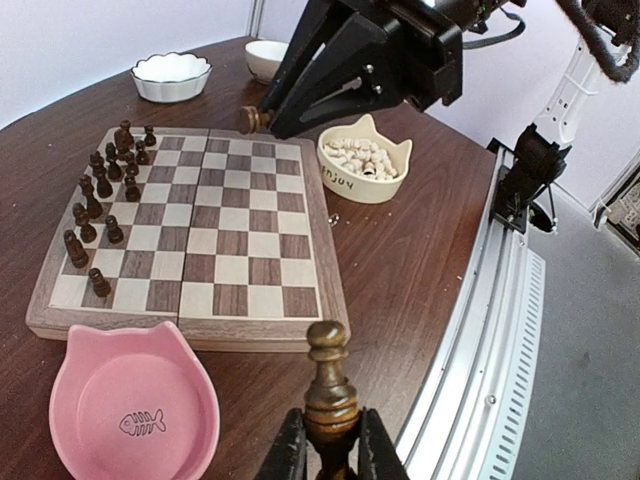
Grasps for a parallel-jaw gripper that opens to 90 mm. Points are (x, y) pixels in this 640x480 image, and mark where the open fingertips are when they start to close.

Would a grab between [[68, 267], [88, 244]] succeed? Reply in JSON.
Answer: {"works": true}

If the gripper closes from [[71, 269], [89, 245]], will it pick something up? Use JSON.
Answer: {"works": true}

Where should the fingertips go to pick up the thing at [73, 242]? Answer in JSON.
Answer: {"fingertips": [[69, 267], [85, 243]]}

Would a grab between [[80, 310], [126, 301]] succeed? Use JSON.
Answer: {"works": false, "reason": "misses"}

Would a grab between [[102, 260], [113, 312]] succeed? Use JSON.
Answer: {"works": true}

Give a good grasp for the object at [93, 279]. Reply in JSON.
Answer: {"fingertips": [[80, 290], [124, 282]]}

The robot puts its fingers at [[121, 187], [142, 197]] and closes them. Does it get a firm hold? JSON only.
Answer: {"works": true}

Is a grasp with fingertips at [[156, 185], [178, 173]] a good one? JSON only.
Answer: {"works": false, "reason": "misses"}

